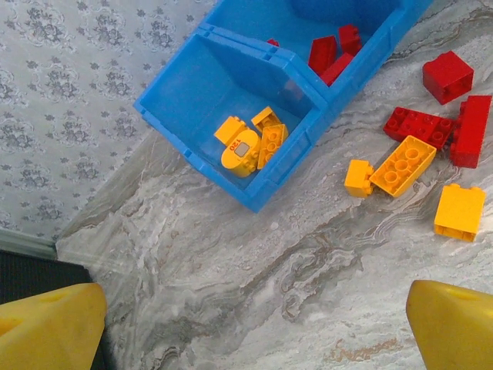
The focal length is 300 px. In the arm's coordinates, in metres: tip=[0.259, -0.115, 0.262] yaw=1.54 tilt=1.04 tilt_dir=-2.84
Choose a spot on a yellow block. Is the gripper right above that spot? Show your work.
Yellow block: pixel (460, 213)
Where the gripper would land: (383, 335)
Offset right in the image ≈ 0.087 m
Offset up in the image ≈ 0.092 m
Image right, in the arm's axes = (cos(yaw), sin(yaw)) = (cos(1.54), sin(1.54)) = (0.031, 1.000)
Image up, in the arm's axes = (-sin(yaw), cos(yaw)) = (-1.000, 0.031)
Move = offset right * image right + offset up * image up = 0.087 * (0.031, 1.000) + 0.092 * (-1.000, 0.031) = (-0.089, 0.090) m
Target = tip + move = (0.259, -0.115) + (-0.089, 0.090) = (0.170, -0.025) m
Distance to move = sqrt((-0.089)^2 + 0.090^2) = 0.127 m
Lined up (within 0.02 m)? 0.127 >= 0.02, so no
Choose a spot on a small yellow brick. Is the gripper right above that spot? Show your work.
Small yellow brick: pixel (359, 177)
Where the gripper would land: (383, 335)
Offset right in the image ≈ 0.010 m (measured in the arm's xy plane; from this camera angle, the point appears left of the landing spot)
Offset up in the image ≈ 0.149 m
Image right, in the arm's axes = (cos(yaw), sin(yaw)) = (cos(1.54), sin(1.54)) = (0.031, 1.000)
Image up, in the arm's axes = (-sin(yaw), cos(yaw)) = (-1.000, 0.031)
Move = offset right * image right + offset up * image up = 0.010 * (0.031, 1.000) + 0.149 * (-1.000, 0.031) = (-0.149, 0.015) m
Target = tip + move = (0.259, -0.115) + (-0.149, 0.015) = (0.110, -0.100) m
Distance to move = sqrt((-0.149)^2 + 0.015^2) = 0.150 m
Lined up (within 0.02 m)? 0.150 >= 0.02, so no
